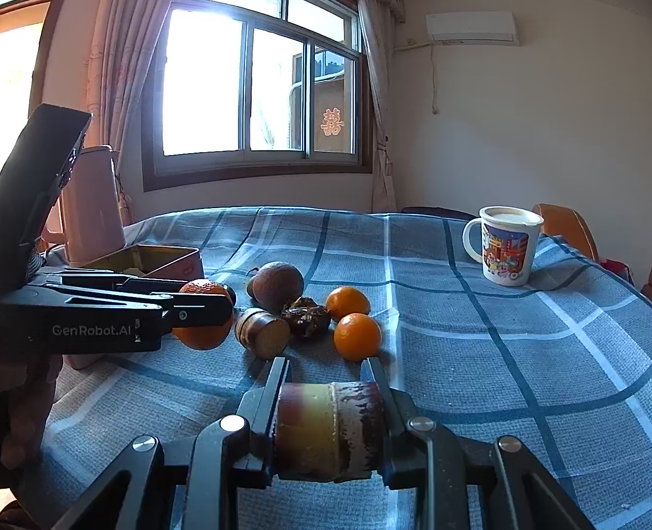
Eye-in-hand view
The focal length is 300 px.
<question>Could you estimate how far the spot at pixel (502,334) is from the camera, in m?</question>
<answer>0.248</answer>
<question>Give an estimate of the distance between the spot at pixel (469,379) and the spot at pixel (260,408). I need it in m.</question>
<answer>0.173</answer>
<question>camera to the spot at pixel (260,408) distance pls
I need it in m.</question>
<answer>0.082</answer>
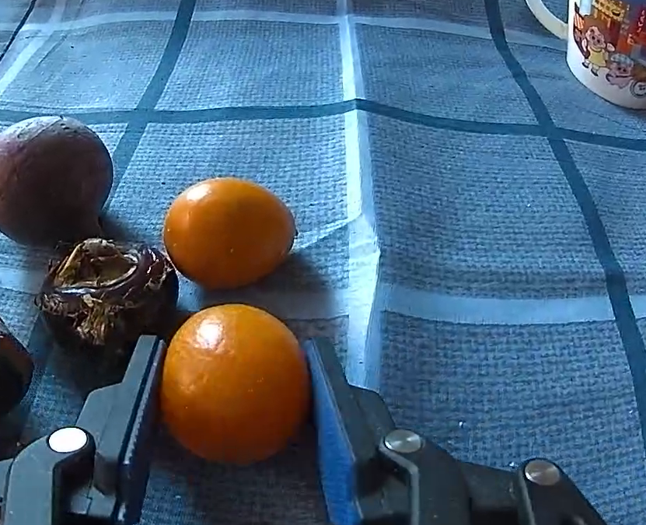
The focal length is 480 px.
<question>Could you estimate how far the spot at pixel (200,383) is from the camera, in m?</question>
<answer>0.098</answer>
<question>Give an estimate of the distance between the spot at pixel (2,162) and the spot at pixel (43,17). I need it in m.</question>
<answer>0.226</answer>
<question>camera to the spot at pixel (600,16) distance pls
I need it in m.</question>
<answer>0.209</answer>
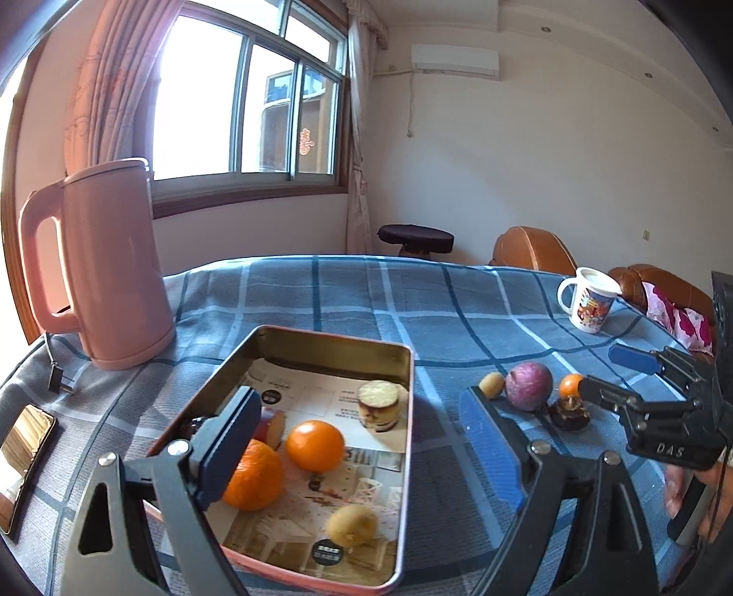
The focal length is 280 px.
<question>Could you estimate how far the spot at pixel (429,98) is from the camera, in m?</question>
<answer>1.917</answer>
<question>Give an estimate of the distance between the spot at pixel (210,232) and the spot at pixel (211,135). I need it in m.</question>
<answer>0.506</answer>
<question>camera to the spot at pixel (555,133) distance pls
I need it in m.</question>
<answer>1.605</answer>
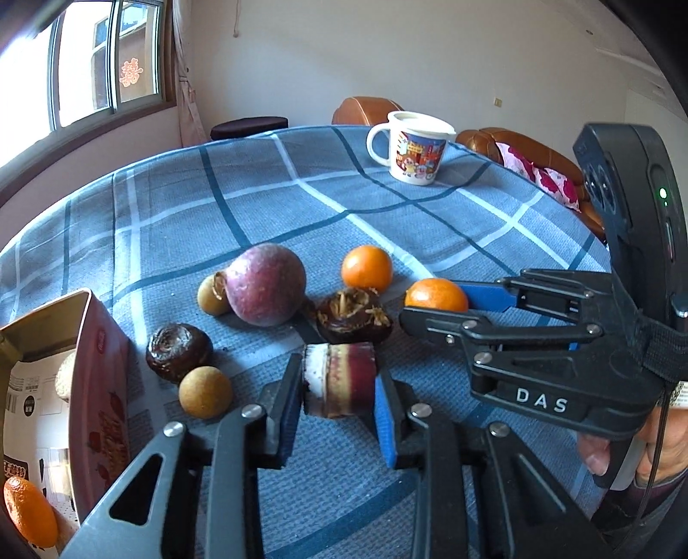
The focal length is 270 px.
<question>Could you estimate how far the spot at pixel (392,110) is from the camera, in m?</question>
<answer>1.093</answer>
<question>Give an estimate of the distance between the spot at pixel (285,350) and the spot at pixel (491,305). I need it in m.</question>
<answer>0.130</answer>
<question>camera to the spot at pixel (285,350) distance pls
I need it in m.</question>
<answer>0.151</answer>
